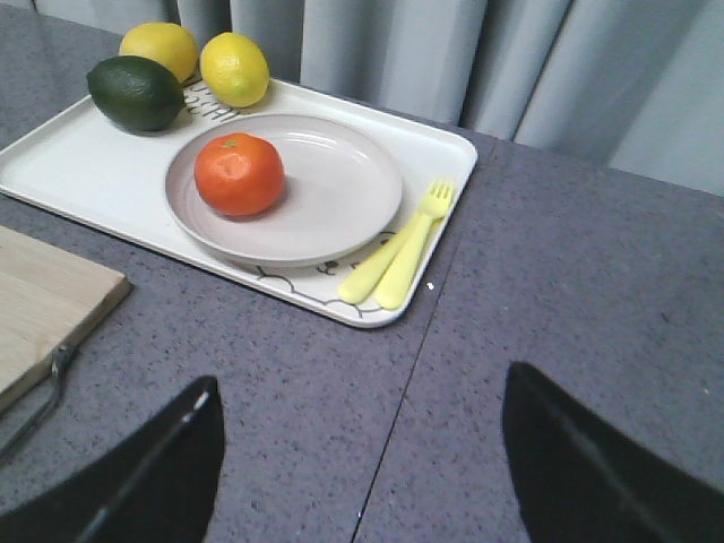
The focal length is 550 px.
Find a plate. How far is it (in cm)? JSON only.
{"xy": [343, 197], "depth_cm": 50.6}
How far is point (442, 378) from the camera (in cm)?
37.6
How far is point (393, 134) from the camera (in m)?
0.59
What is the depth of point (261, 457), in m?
0.33
